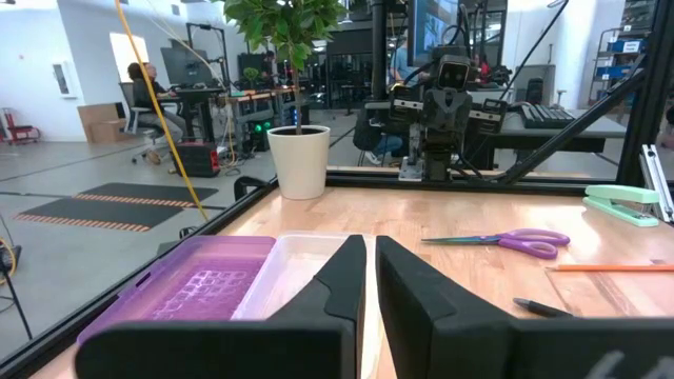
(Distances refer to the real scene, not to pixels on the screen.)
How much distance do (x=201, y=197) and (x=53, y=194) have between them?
1.730 metres

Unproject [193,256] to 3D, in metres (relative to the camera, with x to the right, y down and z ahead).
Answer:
(-0.203, 0.087, 0.471)

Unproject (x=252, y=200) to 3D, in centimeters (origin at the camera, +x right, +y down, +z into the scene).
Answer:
(-17.6, 1.4, 68.8)

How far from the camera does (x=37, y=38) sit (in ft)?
17.648

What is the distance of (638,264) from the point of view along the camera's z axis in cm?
43.5

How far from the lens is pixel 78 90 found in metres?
5.601

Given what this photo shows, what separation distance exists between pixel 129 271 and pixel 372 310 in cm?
227.1

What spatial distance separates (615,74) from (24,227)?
7172mm

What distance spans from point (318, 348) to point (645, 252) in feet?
1.978

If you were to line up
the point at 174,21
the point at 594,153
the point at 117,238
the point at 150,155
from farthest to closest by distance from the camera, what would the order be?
the point at 174,21, the point at 150,155, the point at 117,238, the point at 594,153

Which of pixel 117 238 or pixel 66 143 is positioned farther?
pixel 66 143

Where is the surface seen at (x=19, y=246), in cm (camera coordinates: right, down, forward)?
(-230.3, 38.4, 242.7)

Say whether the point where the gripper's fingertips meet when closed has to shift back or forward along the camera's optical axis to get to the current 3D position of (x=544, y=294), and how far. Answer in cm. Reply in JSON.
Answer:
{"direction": "forward", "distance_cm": 27.3}

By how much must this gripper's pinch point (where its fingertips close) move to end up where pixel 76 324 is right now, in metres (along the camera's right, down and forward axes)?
(-0.270, 0.111, 0.223)

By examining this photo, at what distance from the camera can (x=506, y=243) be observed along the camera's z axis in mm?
487

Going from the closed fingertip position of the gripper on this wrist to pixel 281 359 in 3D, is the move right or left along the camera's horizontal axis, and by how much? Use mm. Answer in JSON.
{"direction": "left", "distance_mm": 16}

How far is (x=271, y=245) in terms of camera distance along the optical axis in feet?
1.541

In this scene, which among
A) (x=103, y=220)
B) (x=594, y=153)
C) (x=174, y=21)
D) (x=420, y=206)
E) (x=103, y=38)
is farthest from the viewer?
(x=103, y=38)

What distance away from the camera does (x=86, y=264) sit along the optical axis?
2233 mm

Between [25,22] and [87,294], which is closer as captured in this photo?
[87,294]

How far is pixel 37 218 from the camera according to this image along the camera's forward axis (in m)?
3.013

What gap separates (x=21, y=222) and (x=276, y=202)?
344.8 cm

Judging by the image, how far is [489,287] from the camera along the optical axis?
1.311 ft

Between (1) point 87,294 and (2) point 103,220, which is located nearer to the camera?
(1) point 87,294

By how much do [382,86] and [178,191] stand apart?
2914mm

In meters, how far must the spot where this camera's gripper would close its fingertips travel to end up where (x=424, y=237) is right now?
0.442

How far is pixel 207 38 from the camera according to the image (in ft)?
16.949
